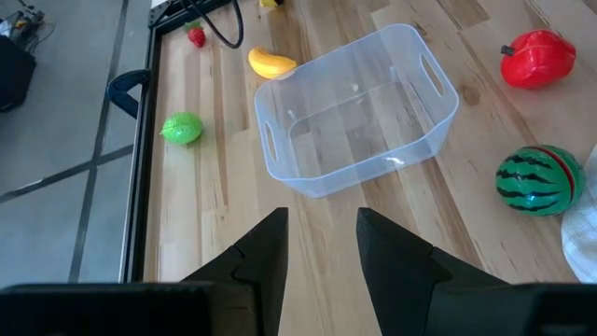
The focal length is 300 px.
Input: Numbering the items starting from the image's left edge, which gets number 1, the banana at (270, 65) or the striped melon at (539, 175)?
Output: the banana
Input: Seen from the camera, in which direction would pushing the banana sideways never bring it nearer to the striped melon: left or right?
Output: left
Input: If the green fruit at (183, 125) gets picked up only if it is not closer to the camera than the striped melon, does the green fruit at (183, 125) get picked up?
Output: yes
